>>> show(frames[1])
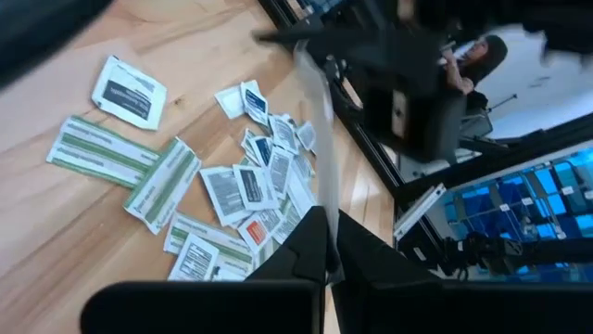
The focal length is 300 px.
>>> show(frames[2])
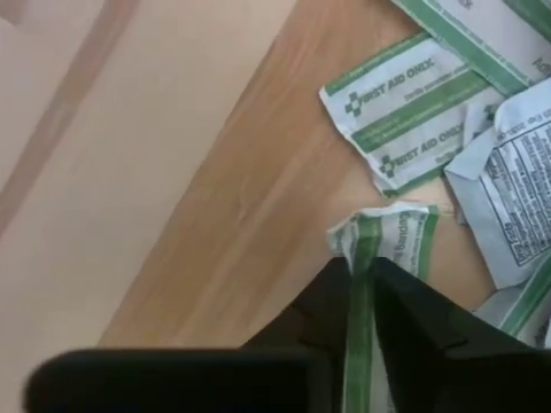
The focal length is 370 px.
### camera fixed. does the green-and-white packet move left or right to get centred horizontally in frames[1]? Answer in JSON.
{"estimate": "right"}

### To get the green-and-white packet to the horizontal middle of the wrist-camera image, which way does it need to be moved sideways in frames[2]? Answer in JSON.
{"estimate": "left"}

